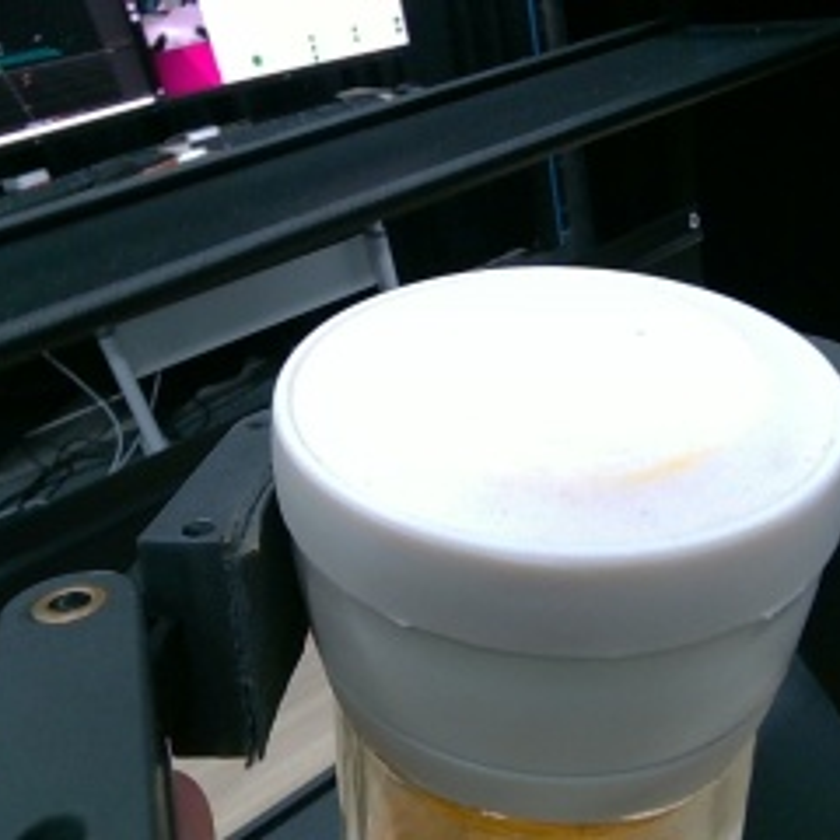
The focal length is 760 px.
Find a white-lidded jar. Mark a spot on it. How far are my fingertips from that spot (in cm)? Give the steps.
Where the fingertips would meet: at (537, 472), depth ≈ 11.4 cm
White-lidded jar: at (561, 432), depth ≈ 7.0 cm
Forward = object depth - fingertip depth = 7.0 - 11.4 = -4.4 cm
Right of the fingertips ≈ -0.1 cm
Down from the fingertips ≈ -0.6 cm
Straight-line distance = √(forward² + right² + down²) = √((-4.4)² + (-0.1)² + (-0.6)²) = 4.4 cm
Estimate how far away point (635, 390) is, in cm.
7.5
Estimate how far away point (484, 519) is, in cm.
6.0
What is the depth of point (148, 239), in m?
0.194
